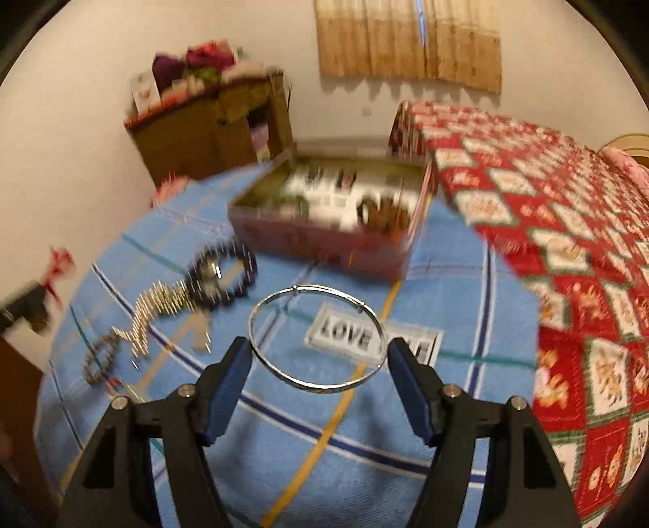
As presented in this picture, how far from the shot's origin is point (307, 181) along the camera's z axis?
338 mm

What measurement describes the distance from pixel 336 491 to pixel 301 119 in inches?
91.74

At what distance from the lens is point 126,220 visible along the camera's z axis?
104.3 centimetres

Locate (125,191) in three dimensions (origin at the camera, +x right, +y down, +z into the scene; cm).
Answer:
(-105.1, -47.1, 100.3)

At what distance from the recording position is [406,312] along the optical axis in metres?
0.18

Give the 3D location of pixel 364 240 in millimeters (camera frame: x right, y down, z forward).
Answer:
(38, -30, 194)

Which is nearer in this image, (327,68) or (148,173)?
(148,173)

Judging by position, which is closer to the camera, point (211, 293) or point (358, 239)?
point (358, 239)

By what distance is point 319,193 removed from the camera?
1.040 feet

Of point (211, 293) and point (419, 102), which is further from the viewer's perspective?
point (419, 102)

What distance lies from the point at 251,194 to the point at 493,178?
401 millimetres

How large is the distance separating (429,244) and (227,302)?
20.0cm

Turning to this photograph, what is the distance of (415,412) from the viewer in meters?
0.07

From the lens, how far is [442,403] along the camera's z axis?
6.5 centimetres

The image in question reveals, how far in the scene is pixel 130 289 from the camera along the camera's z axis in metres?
0.26

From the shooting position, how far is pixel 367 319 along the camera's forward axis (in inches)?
7.43

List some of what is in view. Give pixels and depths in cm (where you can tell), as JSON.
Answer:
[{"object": "silver bangle", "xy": [316, 337]}, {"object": "tin box", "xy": [324, 227], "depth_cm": 20.5}, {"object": "blue plaid blanket", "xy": [283, 426], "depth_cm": 14.1}]

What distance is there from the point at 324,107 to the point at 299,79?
0.34 meters
